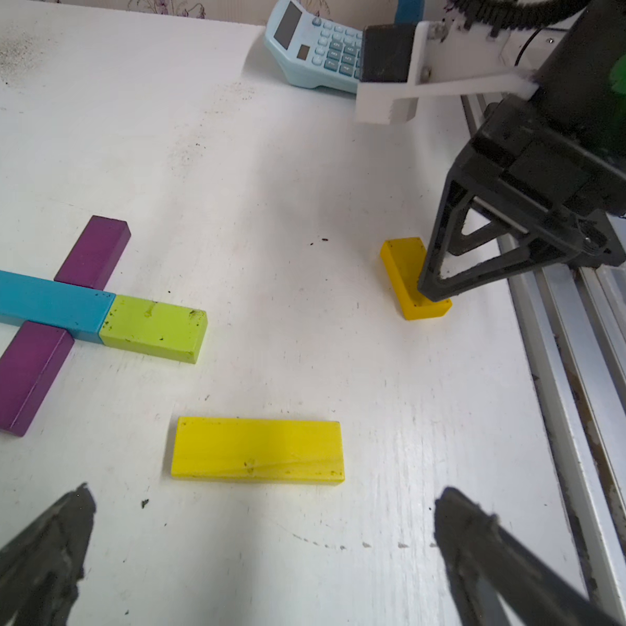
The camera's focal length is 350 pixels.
The actual length of the long yellow block seen at [256, 449] is close to nine centimetres.
The long yellow block seen at [256, 449] has a depth from the camera of nineteen centimetres.
